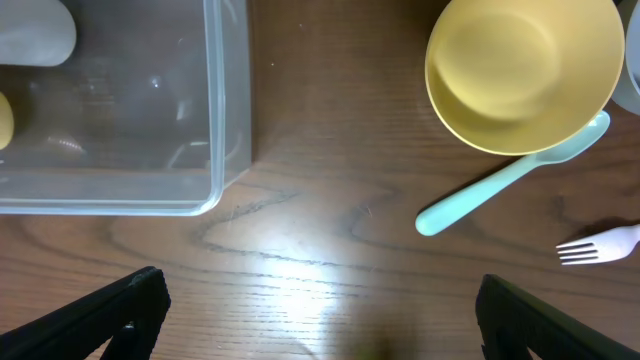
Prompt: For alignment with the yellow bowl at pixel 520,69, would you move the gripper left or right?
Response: right

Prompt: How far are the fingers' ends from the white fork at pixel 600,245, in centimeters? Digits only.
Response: 27.8

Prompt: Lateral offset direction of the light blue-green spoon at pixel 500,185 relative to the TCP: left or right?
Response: right

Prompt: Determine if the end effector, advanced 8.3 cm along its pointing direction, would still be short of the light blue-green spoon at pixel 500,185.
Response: yes

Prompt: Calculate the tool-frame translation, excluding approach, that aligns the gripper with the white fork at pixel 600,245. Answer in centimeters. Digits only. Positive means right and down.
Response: (22.5, 8.4)

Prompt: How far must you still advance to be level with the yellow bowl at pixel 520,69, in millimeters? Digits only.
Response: 187

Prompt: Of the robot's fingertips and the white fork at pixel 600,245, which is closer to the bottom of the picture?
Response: the robot's fingertips

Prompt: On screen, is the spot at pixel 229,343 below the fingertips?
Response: yes

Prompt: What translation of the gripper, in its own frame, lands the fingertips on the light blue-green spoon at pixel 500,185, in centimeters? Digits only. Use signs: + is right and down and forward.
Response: (14.6, 4.1, 16.3)

